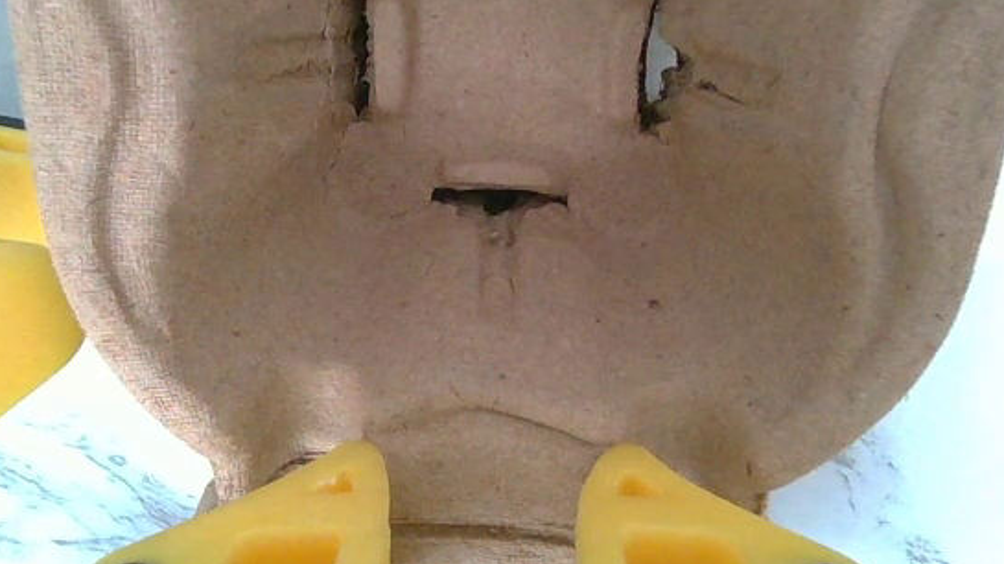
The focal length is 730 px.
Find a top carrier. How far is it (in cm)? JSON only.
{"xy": [516, 37], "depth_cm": 11.8}
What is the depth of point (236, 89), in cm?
9.4
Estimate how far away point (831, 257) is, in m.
0.086
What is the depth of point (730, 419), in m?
0.091
